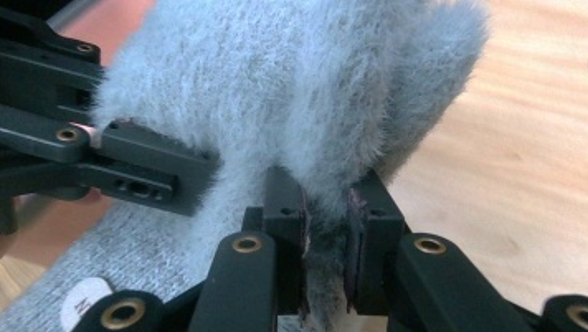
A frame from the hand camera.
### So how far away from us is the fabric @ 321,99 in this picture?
About 0.082 metres

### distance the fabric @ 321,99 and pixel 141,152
About 0.044 metres

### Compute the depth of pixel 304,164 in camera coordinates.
About 0.087 metres

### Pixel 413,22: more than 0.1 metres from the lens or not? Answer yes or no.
No

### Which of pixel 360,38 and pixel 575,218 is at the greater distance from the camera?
Pixel 575,218

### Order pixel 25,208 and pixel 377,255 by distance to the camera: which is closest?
Pixel 377,255

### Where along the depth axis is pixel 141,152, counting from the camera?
About 0.084 metres

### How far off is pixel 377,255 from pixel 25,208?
About 0.220 metres

